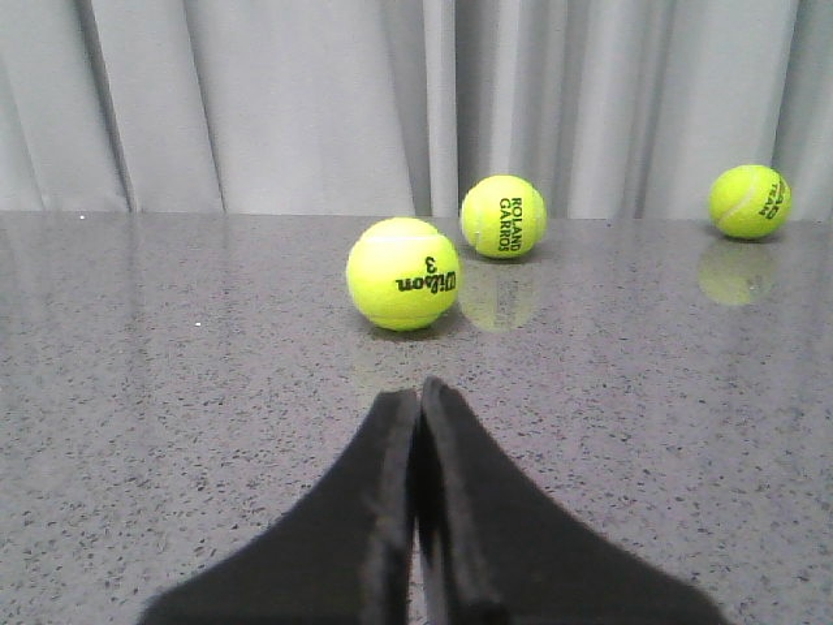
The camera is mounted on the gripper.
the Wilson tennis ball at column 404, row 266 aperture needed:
6.5 cm
